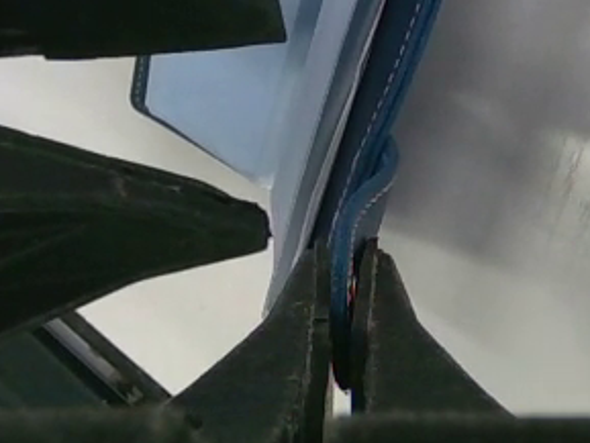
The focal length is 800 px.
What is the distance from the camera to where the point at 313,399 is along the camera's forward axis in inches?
3.35

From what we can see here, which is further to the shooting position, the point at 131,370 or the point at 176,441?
the point at 131,370

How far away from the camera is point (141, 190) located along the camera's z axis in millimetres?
146

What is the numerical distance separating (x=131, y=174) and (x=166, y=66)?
13.4 centimetres

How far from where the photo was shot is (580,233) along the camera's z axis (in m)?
0.197

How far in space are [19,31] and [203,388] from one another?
128 millimetres

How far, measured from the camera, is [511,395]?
0.736 ft

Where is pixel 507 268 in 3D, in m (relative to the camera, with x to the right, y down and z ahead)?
(0.058, 0.013, 0.214)

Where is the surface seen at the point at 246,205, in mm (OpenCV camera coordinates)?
(-9, -3, 163)

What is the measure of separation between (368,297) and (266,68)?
13.5 centimetres

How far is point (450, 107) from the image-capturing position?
212 millimetres

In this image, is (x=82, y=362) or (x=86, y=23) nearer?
(x=86, y=23)

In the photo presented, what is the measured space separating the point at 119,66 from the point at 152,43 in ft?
0.372

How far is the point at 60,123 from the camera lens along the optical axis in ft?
1.105

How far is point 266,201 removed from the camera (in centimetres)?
26.7

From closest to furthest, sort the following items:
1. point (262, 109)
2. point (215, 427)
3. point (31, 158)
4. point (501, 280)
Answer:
point (215, 427) → point (31, 158) → point (501, 280) → point (262, 109)

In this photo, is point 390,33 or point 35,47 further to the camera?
point 35,47

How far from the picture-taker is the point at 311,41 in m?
0.223

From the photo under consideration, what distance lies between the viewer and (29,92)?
34.6cm

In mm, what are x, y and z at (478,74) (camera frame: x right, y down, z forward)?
(48, -38, 204)

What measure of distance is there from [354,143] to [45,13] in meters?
0.079

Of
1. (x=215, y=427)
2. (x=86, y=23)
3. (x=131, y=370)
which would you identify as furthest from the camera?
(x=131, y=370)

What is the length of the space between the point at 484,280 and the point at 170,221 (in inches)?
4.03
